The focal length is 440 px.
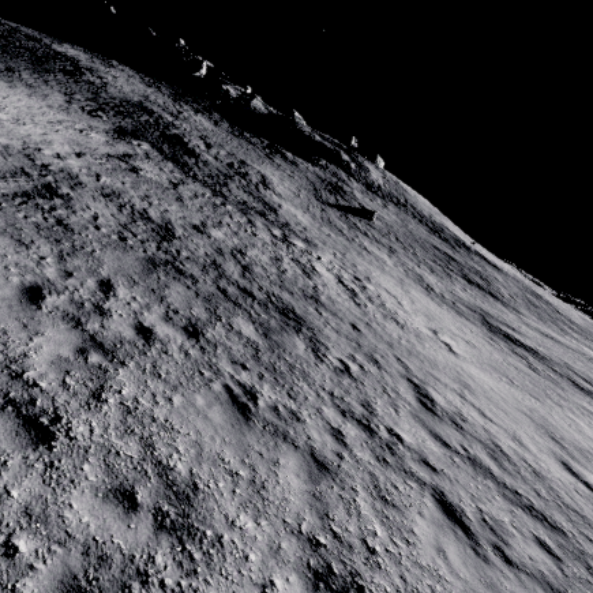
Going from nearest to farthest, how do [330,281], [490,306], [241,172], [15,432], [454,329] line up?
[15,432], [330,281], [454,329], [241,172], [490,306]

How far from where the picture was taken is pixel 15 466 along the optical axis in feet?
15.7

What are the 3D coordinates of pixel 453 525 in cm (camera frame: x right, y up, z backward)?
(255, -368, -723)

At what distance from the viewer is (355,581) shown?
17.5ft

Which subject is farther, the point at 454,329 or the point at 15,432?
the point at 454,329

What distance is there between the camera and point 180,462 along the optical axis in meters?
5.82

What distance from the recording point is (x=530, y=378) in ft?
67.9

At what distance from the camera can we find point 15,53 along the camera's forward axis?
33.4m

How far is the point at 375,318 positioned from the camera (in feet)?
57.1

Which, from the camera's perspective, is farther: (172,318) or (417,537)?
(172,318)

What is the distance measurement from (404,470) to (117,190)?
1478 cm

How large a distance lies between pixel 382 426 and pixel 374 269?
18.9 m

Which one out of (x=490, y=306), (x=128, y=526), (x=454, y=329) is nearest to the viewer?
(x=128, y=526)

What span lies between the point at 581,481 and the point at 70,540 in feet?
40.3

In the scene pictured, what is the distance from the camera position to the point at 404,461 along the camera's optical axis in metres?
8.38

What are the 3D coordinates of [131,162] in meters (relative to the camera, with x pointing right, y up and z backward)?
(-8.52, 7.00, -22.65)

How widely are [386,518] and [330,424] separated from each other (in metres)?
2.08

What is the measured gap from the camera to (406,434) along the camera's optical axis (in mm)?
9460

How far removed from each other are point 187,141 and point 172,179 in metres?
13.3

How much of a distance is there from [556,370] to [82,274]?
26.7 meters

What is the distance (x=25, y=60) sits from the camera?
1294 inches

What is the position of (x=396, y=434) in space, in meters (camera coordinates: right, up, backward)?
(2.10, -2.84, -9.23)

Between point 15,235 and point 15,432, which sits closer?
point 15,432
